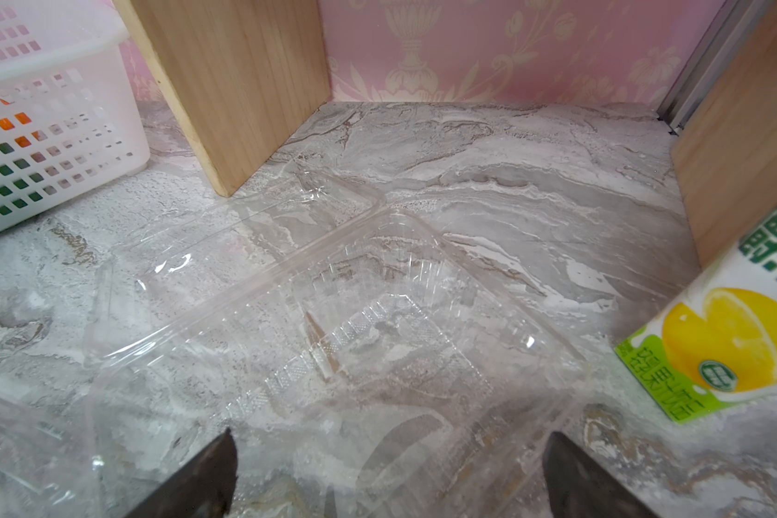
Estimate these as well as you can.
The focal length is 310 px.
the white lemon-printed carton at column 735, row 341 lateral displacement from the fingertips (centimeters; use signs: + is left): -14
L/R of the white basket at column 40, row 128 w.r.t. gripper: left
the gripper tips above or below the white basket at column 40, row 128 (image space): below
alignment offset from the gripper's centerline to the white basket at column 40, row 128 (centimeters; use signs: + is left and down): (26, -7)
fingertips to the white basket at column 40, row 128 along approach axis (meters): 0.19
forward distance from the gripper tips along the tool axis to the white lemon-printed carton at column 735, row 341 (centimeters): 4
